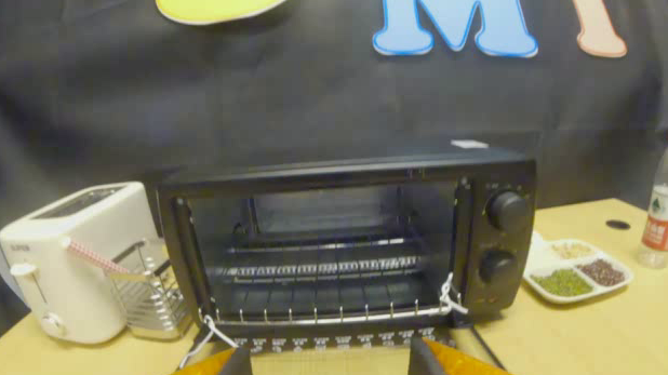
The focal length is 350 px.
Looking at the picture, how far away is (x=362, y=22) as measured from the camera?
54.7 cm

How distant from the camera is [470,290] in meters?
0.313

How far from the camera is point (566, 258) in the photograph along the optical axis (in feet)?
1.330

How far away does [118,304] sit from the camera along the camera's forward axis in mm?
328

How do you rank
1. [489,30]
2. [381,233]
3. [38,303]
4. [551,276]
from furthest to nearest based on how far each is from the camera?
1. [489,30]
2. [381,233]
3. [551,276]
4. [38,303]

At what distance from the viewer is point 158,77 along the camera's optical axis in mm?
527

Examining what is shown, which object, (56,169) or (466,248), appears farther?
(56,169)

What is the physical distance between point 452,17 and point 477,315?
573mm

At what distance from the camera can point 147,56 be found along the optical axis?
1.692 feet

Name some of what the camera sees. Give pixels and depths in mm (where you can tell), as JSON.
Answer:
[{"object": "white toaster", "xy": [75, 260], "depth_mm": 278}, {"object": "plastic bottle", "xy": [664, 201]}, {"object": "wire basket", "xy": [150, 293]}, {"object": "black electric oven", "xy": [345, 239]}]

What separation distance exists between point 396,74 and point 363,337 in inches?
18.70

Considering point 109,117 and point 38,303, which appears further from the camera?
point 109,117

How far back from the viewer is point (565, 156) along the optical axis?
2.025 ft

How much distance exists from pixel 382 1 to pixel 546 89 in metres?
0.383

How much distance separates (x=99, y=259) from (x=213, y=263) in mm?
128

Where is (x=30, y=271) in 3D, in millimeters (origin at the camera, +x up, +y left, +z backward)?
(-99, 318, -248)

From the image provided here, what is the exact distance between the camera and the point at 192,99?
546mm

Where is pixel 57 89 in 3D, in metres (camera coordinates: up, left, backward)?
(0.230, 0.549, -0.502)
